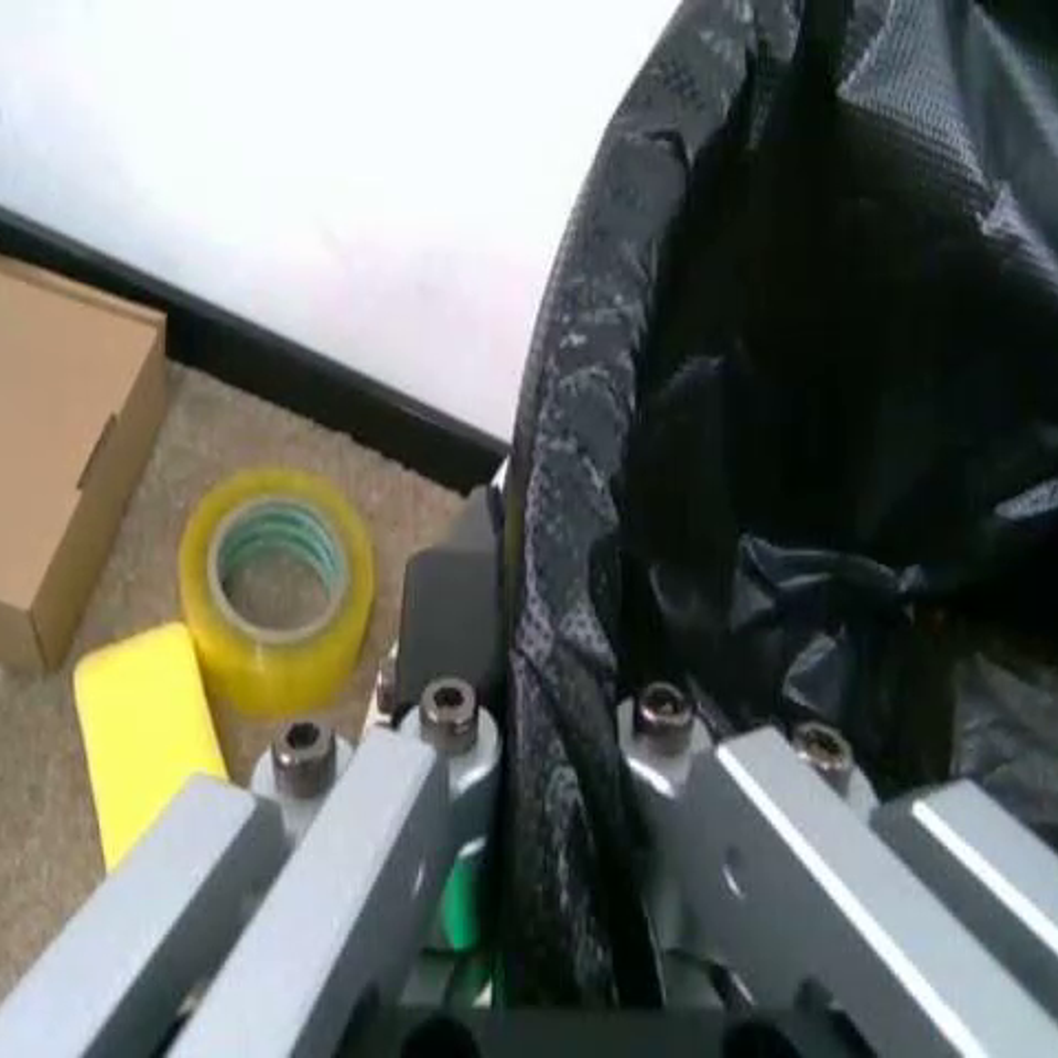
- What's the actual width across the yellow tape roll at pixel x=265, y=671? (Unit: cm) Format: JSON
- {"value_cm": 11.8}
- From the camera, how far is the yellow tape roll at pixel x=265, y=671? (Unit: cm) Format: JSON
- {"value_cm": 42.5}
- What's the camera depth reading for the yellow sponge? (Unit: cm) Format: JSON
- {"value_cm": 39.8}
